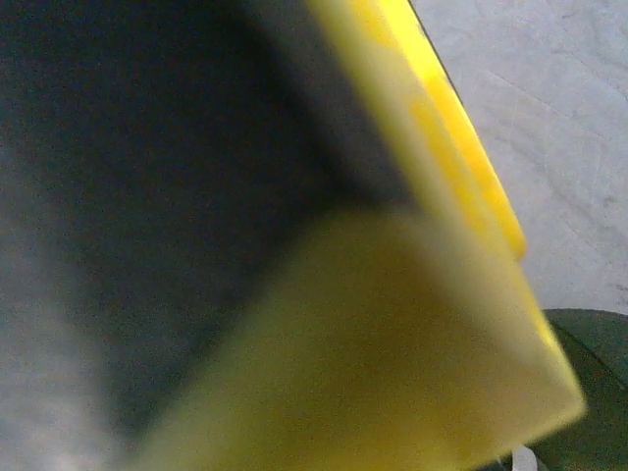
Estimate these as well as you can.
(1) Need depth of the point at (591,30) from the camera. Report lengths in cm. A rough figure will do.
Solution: About 31 cm
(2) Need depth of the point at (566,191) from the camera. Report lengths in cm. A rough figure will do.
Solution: About 25 cm
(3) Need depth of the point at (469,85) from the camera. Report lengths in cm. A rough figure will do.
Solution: About 31 cm
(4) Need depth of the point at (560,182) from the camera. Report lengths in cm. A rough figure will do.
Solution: About 26 cm
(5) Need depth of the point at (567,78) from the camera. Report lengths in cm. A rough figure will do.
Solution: About 29 cm
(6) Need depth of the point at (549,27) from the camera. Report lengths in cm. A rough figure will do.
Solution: About 32 cm
